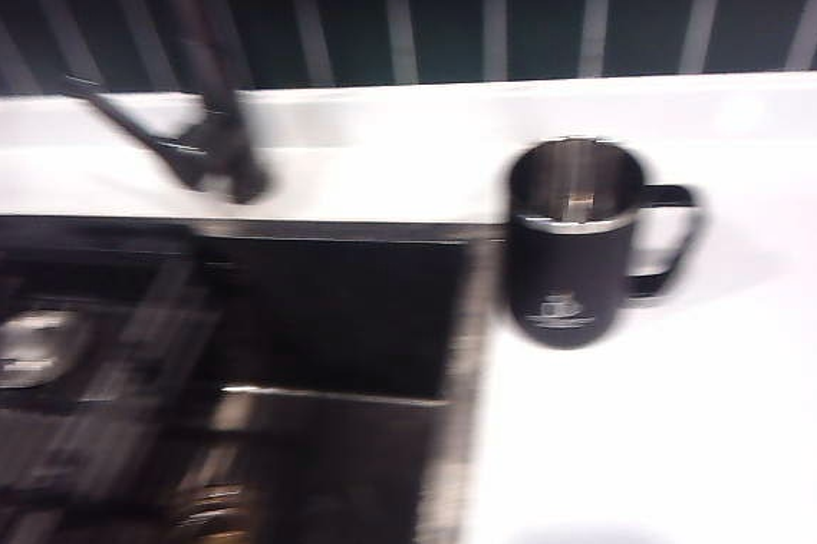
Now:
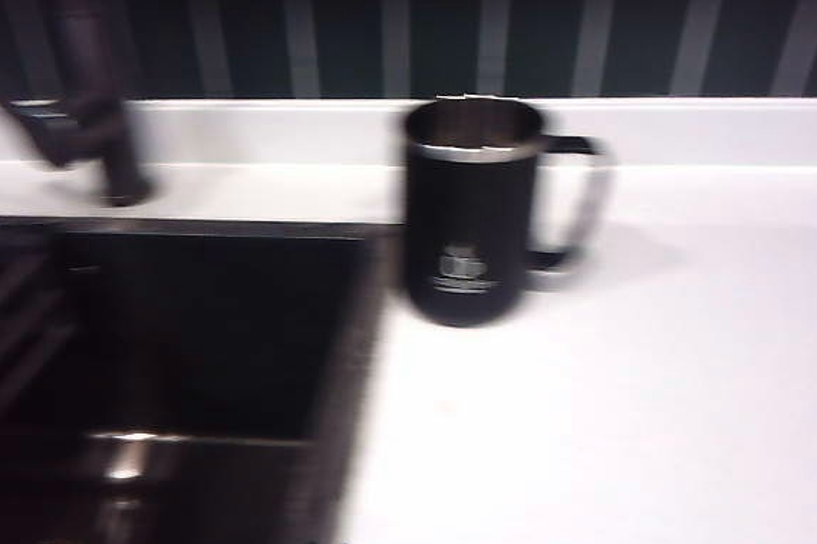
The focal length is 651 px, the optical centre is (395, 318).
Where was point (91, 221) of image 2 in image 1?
[223, 225]
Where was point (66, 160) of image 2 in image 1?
[197, 180]
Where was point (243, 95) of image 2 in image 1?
[346, 83]
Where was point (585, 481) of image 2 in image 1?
[665, 514]
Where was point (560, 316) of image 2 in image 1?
[652, 336]
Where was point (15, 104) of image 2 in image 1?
[155, 137]
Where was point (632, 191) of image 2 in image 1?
[733, 176]
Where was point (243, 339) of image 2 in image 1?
[358, 321]
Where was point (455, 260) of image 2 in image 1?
[555, 304]
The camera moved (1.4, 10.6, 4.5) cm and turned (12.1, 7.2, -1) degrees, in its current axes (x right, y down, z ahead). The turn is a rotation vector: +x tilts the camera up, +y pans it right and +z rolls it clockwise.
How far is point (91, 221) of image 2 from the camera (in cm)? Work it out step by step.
In image 1: (223, 225)
Lens distortion: small
Without the rotation = (223, 225) rotated by (-12.1, -7.2, 1) degrees = (134, 359)
Shift in y = 359 - 221 = 138 px
Pixels from centre = 359 - 318 = 41 px
Depth = (focal length * move down - pixels from centre * move ahead) / shift = (651 * 10.6 - 41 * 4.5) / 138 = (6900.6 - 184.5) / 138 = 6716.1 / 138 = 48.7 cm
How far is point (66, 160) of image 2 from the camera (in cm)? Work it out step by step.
In image 1: (197, 180)
Lens distortion: small
Without the rotation = (197, 180) rotated by (-12.1, -7.2, 1) degrees = (110, 312)
Shift in y = 312 - 160 = 152 px
Pixels from centre = 312 - 318 = -6 px
Depth = (focal length * move down - pixels from centre * move ahead) / shift = (651 * 10.6 - (-6) * 4.5) / 152 = (6900.6 - (-27)) / 152 = 6927.6 / 152 = 45.6 cm
